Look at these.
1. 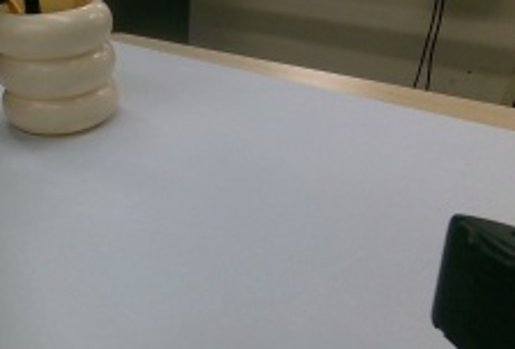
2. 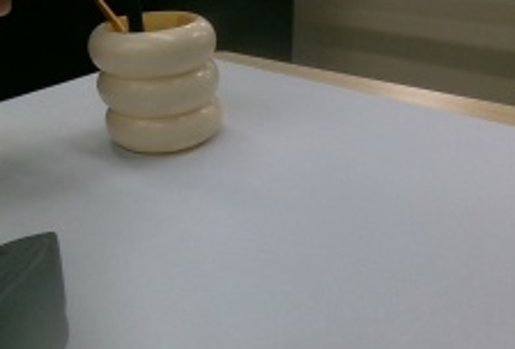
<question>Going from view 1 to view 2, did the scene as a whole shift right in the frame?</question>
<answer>yes</answer>
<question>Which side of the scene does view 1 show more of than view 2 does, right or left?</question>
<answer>right</answer>
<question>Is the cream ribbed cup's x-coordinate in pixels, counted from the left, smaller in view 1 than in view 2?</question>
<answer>yes</answer>
